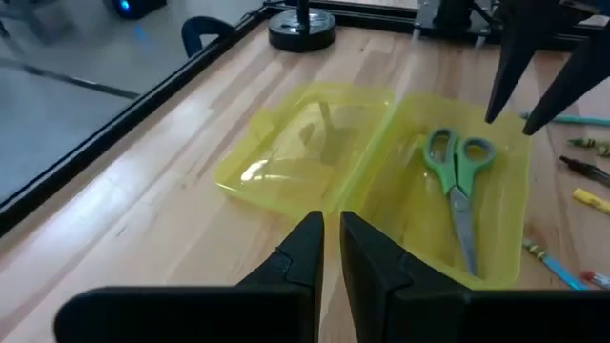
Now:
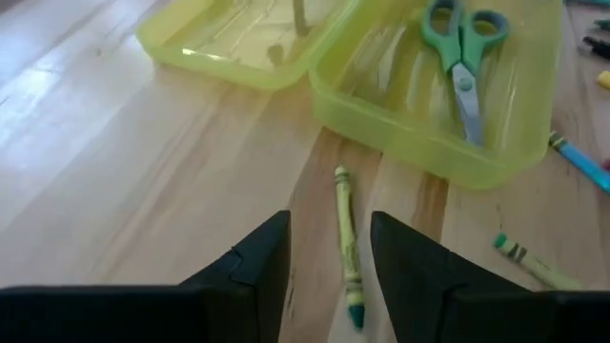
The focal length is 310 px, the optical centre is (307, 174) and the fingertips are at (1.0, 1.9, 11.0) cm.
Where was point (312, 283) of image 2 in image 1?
out of view
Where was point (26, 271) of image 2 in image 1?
out of view
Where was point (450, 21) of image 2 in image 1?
[446, 149]
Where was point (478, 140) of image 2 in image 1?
[473, 258]
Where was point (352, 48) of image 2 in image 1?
[371, 177]
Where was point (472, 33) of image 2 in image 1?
[464, 159]
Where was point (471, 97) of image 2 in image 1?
[466, 217]
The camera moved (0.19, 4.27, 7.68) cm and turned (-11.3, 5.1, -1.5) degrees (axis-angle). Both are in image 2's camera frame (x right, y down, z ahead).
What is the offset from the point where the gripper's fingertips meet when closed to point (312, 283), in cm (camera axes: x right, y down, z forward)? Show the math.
Same point in image 1: out of view, so can't triangulate
Estimated depth ≈ 15.8 cm
Right of the camera = (x − centre x) × depth / focal length = (312 − 307) × 15.8 / 310 = 0.3 cm
Down from the camera = (y − centre y) × depth / focal length = (283 − 174) × 15.8 / 310 = 5.6 cm
Offset = (right, down, depth) − fingertips = (0.3, 5.6, 15.8) − (1.0, 1.9, 11.0) = (-0.7, 3.7, 4.8) cm
Between the fingers? no
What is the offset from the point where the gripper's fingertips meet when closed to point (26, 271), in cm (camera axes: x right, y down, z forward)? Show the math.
Same point in image 1: out of view, so can't triangulate
Estimated depth ≈ 15.5 cm
Right of the camera ≈ -14.2 cm
Down from the camera ≈ 4.9 cm
Offset = (right, down, depth) − fingertips = (-14.2, 4.9, 15.5) − (1.0, 1.9, 11.0) = (-15.2, 3.0, 4.5) cm
Between the fingers? no
